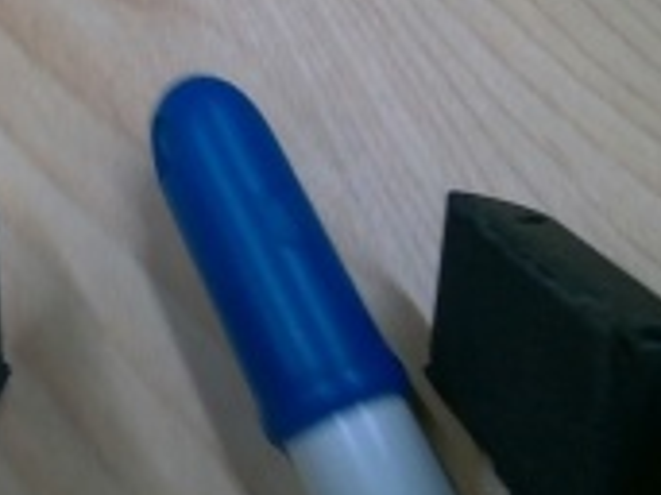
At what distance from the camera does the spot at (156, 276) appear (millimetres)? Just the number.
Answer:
110
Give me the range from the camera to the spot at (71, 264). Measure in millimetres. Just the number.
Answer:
108
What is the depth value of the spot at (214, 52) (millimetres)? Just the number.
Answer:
125
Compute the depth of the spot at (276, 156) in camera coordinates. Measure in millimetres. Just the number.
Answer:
92
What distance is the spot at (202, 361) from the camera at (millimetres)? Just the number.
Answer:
107
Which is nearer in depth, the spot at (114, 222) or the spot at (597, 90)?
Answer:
spot at (114, 222)
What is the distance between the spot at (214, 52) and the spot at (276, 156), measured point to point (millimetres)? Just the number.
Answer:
40
